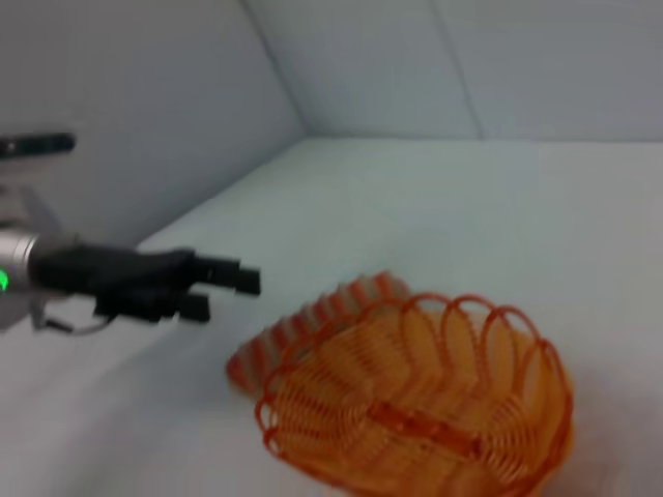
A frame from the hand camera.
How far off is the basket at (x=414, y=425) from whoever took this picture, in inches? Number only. 14.2
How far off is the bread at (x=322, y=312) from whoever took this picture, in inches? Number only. 17.8
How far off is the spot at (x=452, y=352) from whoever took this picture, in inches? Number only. 15.0
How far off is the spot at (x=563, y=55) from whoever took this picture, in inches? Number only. 21.6
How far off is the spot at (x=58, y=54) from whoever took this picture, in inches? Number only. 33.7
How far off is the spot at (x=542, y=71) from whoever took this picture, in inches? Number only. 22.8
